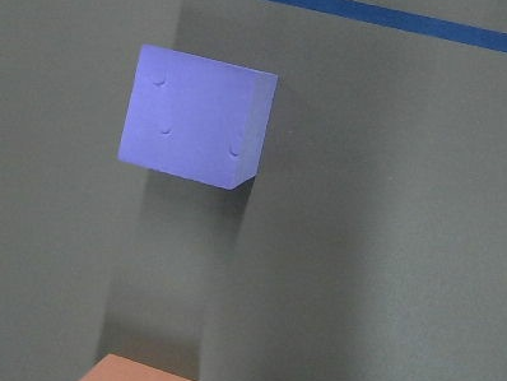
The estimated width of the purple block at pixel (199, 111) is 7.5 centimeters.
